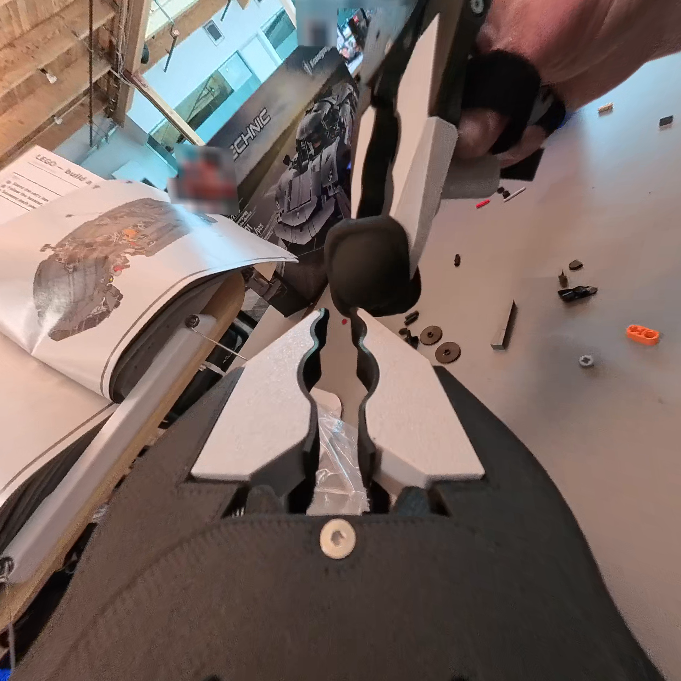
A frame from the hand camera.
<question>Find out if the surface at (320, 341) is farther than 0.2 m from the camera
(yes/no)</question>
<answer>No.</answer>
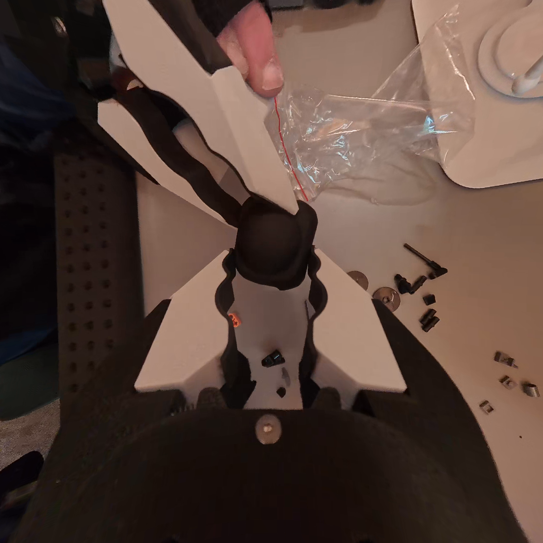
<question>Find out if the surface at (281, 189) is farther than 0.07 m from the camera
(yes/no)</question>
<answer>Yes.</answer>
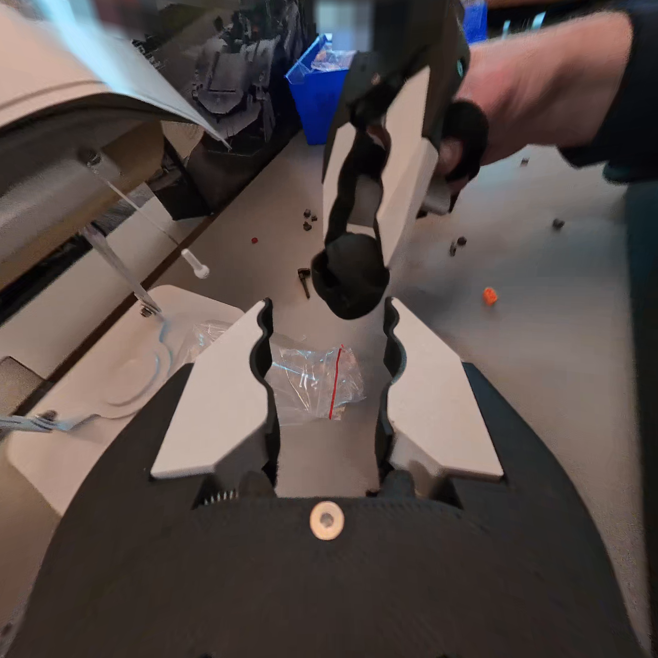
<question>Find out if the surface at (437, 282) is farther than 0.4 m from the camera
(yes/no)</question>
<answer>No.</answer>
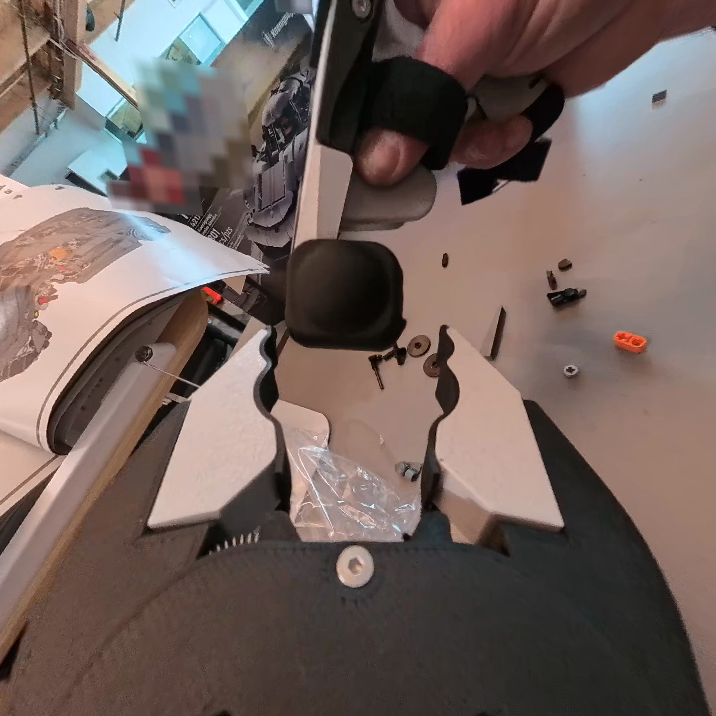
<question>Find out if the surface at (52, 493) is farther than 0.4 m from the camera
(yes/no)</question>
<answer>No.</answer>
